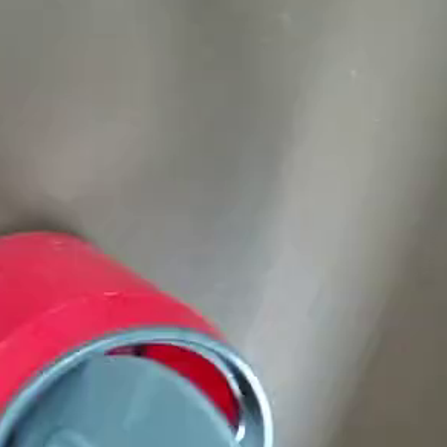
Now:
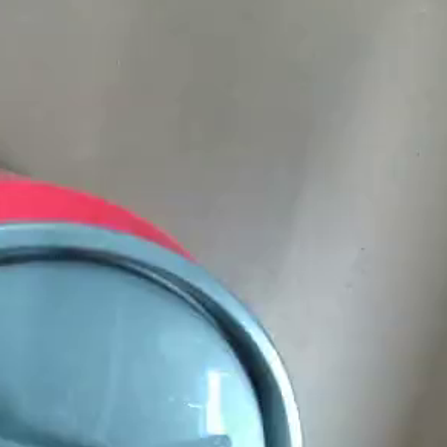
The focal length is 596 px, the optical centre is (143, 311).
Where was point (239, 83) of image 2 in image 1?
[244, 173]
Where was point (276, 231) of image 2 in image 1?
[262, 277]
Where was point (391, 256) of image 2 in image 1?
[344, 296]
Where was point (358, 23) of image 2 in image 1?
[331, 131]
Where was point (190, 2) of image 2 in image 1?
[214, 118]
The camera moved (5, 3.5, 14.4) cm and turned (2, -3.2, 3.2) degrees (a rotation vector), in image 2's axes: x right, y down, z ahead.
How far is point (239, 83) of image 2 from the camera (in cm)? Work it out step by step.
Same point in image 1: (244, 173)
Lens distortion: small
With the camera's turn undone = (244, 173) rotated by (-2, 3.2, -3.2) degrees = (270, 187)
Shift in y = 187 − 83 = 104 px
Pixels from centre = 187 − 311 = -124 px
Depth = (focal length × move down − pixels from centre × move ahead) ÷ shift = (596 × 3.5 − (-124) × 14.4) ÷ 104 = (2086 − (-1785.6)) ÷ 104 = 3871.6 ÷ 104 = 37.2 cm
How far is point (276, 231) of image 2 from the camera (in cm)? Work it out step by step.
Same point in image 1: (262, 277)
Lens distortion: small
With the camera's turn undone = (262, 277) rotated by (-2, 3.2, -3.2) degrees = (295, 290)
Shift in y = 290 − 231 = 59 px
Pixels from centre = 290 − 311 = -21 px
Depth = (focal length × move down − pixels from centre × move ahead) ÷ shift = (596 × 3.5 − (-21) × 14.4) ÷ 59 = (2086 − (-302.4)) ÷ 59 = 2388.4 ÷ 59 = 40.5 cm
